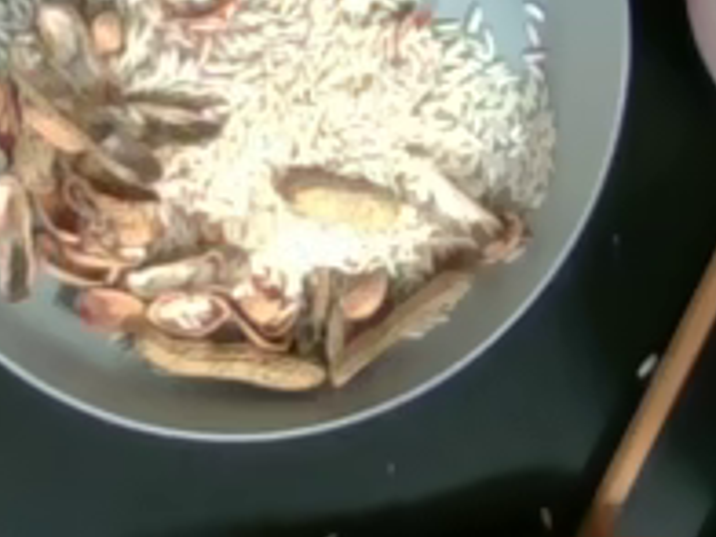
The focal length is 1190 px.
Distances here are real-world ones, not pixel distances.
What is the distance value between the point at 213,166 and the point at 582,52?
9.8cm

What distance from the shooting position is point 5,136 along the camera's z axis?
0.927 feet

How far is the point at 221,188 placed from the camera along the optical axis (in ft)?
0.924

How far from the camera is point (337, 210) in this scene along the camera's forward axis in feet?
0.951

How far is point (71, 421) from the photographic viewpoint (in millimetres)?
307

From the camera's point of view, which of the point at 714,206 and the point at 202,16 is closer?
the point at 202,16

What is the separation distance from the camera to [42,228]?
0.937 ft

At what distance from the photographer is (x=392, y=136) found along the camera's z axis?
299mm

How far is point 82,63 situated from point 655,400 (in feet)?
0.582

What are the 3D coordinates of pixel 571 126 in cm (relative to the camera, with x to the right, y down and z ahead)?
(5.2, -3.6, 31.1)

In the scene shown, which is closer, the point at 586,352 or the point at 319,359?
the point at 319,359

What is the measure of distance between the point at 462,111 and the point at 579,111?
0.029 metres

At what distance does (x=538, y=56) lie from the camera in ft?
1.028

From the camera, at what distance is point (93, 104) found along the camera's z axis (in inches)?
10.77

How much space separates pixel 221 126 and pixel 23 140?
0.156ft

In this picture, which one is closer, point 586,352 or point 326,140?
point 326,140

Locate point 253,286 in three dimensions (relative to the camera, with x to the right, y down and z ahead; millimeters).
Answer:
(-27, 5, 296)
